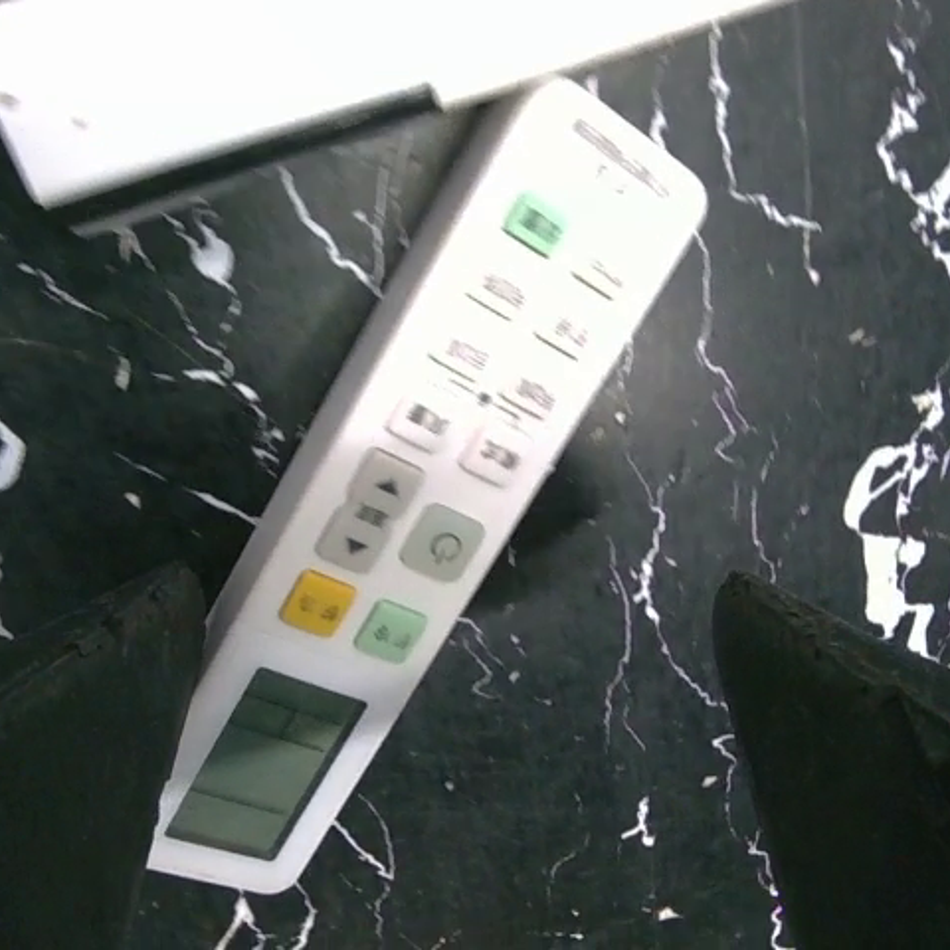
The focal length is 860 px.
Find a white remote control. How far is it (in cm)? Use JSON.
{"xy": [569, 208], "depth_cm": 12.9}
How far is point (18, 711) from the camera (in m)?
0.088
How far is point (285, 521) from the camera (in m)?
0.134
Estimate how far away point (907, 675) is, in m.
0.095
